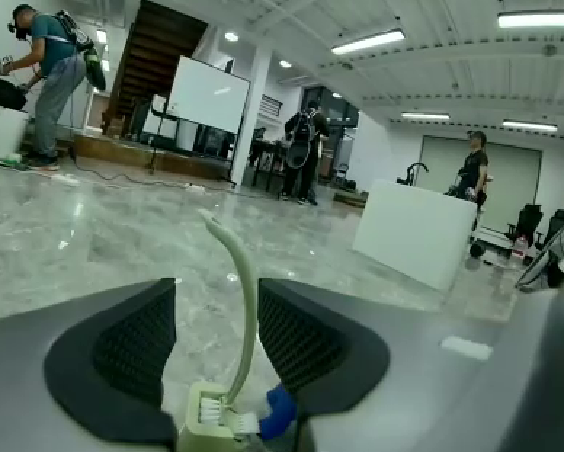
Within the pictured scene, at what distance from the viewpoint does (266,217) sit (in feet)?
6.59

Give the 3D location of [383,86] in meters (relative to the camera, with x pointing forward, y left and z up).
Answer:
(4.307, -2.443, 2.946)

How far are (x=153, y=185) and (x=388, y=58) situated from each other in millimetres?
4175

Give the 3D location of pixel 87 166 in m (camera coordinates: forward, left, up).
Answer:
(1.626, 1.982, 0.544)

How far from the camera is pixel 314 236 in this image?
1.85 metres

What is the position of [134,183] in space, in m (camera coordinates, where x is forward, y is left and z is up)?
(1.608, 1.284, 0.334)

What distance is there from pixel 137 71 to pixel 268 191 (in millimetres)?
3662

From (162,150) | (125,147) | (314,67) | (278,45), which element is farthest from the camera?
(314,67)

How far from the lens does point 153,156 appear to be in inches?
95.62

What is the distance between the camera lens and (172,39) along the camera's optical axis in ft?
8.72

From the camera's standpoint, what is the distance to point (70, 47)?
0.81 m

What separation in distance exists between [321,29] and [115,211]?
152.23 inches

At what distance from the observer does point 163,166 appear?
274.2 centimetres

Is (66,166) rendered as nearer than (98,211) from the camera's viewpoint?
No

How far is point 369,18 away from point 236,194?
3128mm

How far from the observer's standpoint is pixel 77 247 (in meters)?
0.58

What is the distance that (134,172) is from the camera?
204.6 cm

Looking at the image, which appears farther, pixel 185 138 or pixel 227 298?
pixel 185 138

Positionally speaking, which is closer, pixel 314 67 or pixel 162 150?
pixel 162 150

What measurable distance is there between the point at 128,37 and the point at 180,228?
4185 mm

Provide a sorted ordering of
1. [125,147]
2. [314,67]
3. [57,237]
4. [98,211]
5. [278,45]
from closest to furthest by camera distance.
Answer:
[57,237]
[98,211]
[125,147]
[278,45]
[314,67]

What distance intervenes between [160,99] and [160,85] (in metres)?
0.98

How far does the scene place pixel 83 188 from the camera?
3.520 ft
